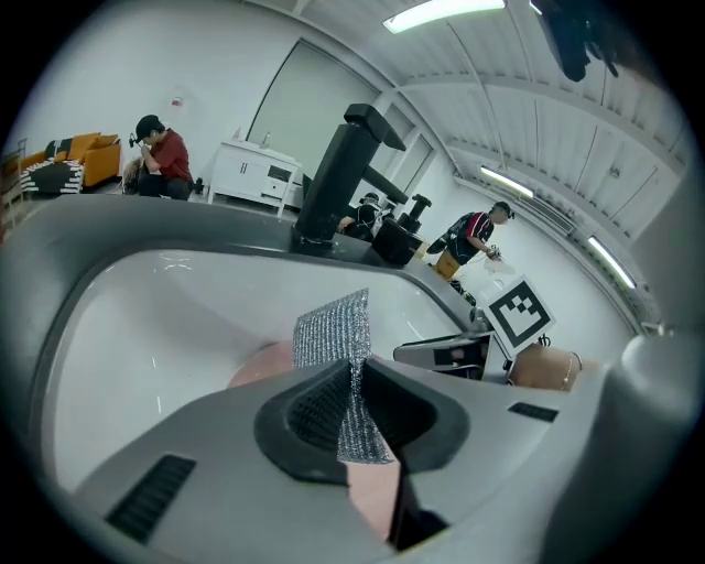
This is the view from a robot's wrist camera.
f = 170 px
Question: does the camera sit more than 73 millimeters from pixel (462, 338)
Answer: Yes

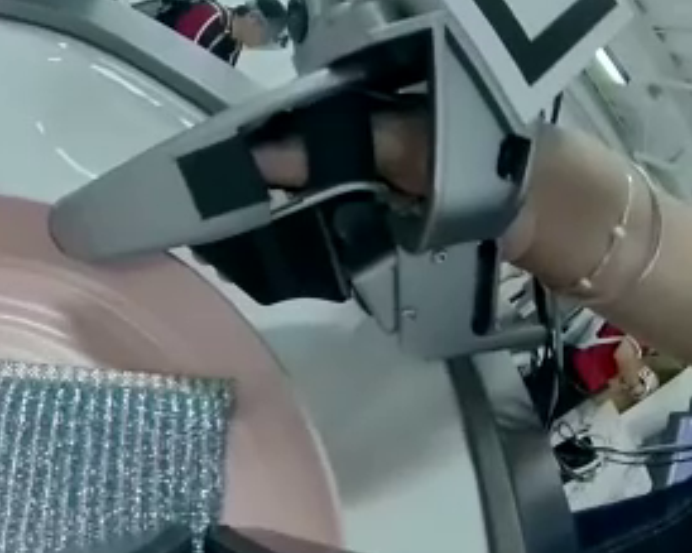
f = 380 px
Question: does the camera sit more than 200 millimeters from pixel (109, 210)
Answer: No

